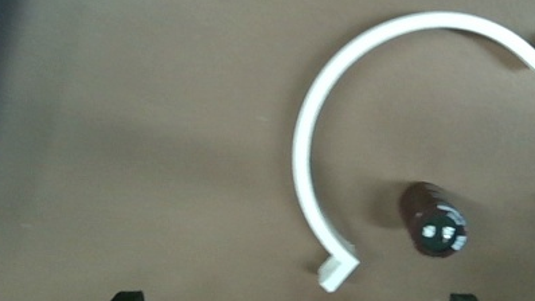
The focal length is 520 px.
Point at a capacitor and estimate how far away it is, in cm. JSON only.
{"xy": [434, 222], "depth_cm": 27.2}
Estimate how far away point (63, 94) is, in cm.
30.3
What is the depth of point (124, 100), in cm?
30.5
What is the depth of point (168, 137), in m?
0.309
